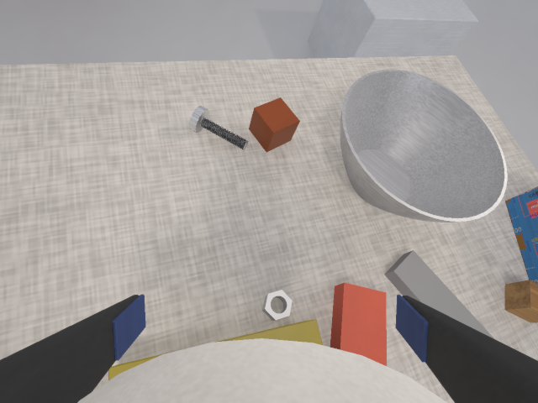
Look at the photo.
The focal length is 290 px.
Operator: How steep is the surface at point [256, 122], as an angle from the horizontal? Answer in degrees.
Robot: ~90°
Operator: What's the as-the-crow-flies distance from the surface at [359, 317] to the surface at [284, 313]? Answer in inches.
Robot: ~2.2 inches
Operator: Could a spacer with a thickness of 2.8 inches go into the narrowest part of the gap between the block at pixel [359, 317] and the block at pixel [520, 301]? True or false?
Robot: true
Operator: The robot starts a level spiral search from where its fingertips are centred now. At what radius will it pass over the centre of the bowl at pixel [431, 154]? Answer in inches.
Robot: ~7.7 inches
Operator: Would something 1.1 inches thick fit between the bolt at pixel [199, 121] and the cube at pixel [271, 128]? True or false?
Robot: false
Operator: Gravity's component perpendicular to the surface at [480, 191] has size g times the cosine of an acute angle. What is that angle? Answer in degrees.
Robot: ~66°
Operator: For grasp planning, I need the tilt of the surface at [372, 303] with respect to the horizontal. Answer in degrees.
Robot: ~0°
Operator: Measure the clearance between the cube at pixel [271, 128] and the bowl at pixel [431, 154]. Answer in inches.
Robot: ~1.5 inches
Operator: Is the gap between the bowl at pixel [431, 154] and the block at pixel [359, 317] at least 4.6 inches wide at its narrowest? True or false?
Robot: false
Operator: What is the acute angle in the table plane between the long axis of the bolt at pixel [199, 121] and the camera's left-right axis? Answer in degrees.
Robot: ~27°
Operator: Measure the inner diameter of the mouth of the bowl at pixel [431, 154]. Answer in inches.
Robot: ~5.7 inches
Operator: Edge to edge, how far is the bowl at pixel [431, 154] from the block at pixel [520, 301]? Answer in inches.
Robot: ~3.6 inches
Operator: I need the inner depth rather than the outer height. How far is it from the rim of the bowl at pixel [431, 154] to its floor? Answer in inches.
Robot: ~2.7 inches
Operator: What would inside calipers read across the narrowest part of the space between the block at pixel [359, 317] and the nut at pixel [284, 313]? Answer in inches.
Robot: ~1.5 inches
